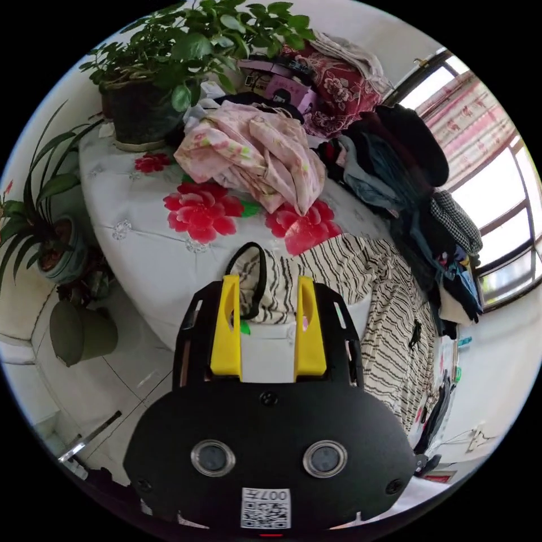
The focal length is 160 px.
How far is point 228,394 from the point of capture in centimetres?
4.6

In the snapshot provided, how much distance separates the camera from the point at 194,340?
70 millimetres

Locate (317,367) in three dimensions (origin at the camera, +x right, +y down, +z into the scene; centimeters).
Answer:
(1.9, 4.0, 6.1)

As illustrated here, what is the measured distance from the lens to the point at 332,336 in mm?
74

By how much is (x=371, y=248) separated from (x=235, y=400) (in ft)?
1.370

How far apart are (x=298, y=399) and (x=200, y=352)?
0.157 feet

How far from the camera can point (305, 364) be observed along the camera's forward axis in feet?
0.205

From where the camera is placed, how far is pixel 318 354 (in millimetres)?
66

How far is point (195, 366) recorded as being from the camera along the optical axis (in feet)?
0.195

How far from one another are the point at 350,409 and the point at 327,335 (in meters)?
0.039

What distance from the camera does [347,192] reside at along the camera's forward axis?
48.4 cm

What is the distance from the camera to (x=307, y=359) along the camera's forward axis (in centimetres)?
6.4

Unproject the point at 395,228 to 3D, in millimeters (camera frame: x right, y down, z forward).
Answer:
(491, -188, 507)

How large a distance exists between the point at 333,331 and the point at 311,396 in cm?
3.9

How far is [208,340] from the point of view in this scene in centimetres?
7.0

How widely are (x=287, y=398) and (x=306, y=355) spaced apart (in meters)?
0.024

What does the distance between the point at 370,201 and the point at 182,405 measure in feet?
2.139

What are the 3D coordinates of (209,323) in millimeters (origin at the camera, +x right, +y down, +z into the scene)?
(-33, 25, 79)
